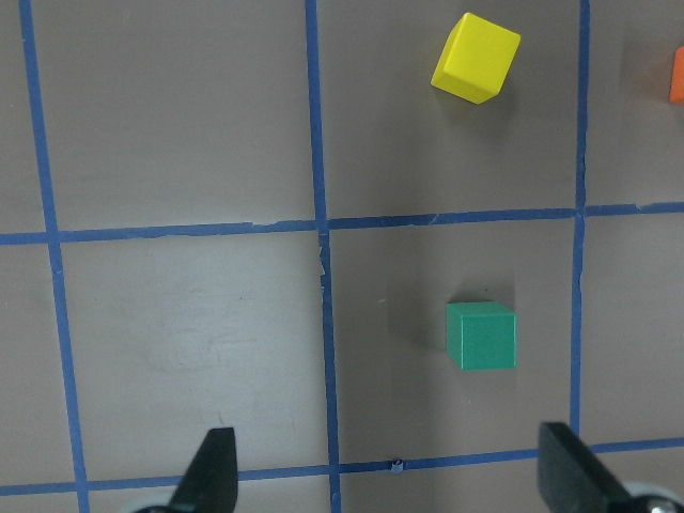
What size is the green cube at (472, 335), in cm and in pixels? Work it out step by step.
Actual size ~ 6.0 cm
Edge pixels: (447, 335), (515, 335)
Size in the image = 515 - 447 = 68 px
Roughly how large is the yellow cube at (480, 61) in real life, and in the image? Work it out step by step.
Actual size ~ 5.4 cm
Edge pixels: (445, 46), (507, 73)
Size in the image = sqrt((507 - 445)**2 + (73 - 46)**2) = 68 px
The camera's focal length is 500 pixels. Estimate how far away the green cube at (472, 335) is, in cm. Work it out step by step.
Distance from the camera = focal length * actual size / size in the image = 500 * 6.0 / 68 = 44.1 cm
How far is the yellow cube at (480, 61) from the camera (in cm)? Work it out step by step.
Distance from the camera = focal length * actual size / size in the image = 500 * 5.4 / 68 = 39.7 cm
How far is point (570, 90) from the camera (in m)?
0.446
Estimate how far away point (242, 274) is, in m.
0.450
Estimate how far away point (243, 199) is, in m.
0.441
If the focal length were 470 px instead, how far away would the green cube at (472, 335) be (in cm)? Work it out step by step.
Distance from the camera = focal length * actual size / size in the image = 470 * 6.0 / 68 = 41.5 cm
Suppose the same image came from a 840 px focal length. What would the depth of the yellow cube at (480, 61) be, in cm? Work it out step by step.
Distance from the camera = focal length * actual size / size in the image = 840 * 5.4 / 68 = 66.7 cm
